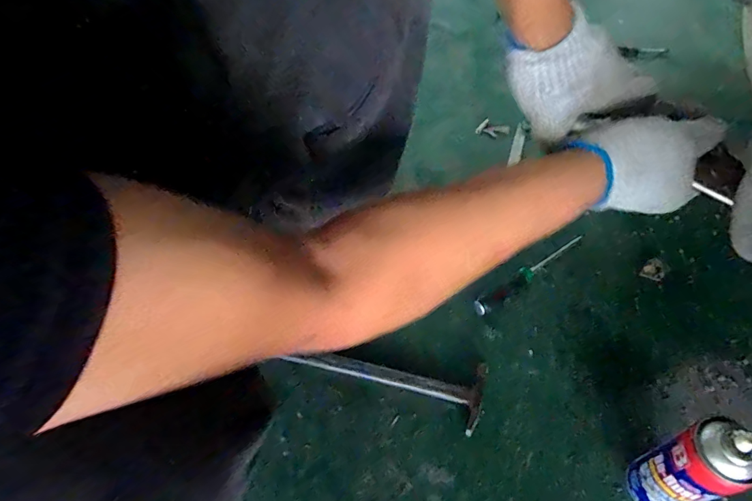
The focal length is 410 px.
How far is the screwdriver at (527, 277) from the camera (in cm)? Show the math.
Edges: (474, 310), (582, 238)
Physical size parallel to the image plane ≈ 21.1 cm
Size in pixels = sqrt((582 - 474)^2 + (310 - 238)^2) = 130 px
Depth = focal length * physical size / size in pixels = 410 * 21.1 / 130 = 66.5 cm
